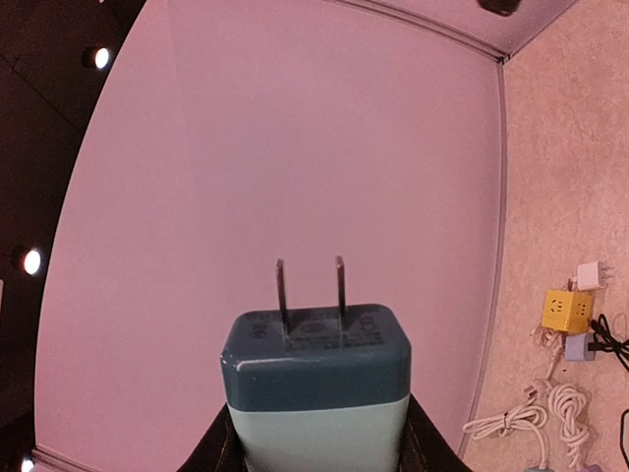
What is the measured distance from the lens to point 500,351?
61.0 centimetres

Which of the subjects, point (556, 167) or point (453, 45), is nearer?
point (556, 167)

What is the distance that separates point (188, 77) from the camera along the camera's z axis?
66.2cm

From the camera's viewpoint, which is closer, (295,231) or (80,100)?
(295,231)

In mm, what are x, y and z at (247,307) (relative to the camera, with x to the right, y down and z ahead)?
(-127, 130, 626)

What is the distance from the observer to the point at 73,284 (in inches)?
22.72

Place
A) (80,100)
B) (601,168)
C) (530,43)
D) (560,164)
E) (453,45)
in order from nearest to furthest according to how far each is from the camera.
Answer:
(601,168) < (560,164) < (530,43) < (453,45) < (80,100)

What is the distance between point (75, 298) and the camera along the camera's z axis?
1.885ft

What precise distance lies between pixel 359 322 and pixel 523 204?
0.698 meters

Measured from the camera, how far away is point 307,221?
66.3 cm

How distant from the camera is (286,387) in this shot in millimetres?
74

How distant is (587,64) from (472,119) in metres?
0.330

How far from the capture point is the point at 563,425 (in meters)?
0.366

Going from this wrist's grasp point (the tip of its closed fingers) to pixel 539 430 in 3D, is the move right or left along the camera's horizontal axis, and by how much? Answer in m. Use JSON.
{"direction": "right", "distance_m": 0.369}

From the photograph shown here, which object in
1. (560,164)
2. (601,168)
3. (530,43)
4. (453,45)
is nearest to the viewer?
(601,168)

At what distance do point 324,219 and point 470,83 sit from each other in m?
0.533

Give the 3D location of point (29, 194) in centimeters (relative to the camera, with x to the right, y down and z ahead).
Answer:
(-220.2, -32.7, 203.0)

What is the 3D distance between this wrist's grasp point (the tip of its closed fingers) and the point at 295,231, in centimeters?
56.7

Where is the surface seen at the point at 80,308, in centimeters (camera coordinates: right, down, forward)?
(-47.0, 14.3, 57.4)

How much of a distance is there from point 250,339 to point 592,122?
663mm

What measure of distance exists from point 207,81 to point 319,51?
260 millimetres

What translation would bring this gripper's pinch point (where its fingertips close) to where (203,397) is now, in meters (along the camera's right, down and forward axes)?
(-0.214, 0.255, 0.496)

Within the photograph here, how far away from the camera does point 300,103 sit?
2.269 feet

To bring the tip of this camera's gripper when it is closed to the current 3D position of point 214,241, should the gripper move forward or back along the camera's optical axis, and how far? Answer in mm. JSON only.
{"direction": "forward", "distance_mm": 537}

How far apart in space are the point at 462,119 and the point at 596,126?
34.7cm

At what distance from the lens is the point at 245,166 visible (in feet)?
2.159

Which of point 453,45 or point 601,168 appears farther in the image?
point 453,45
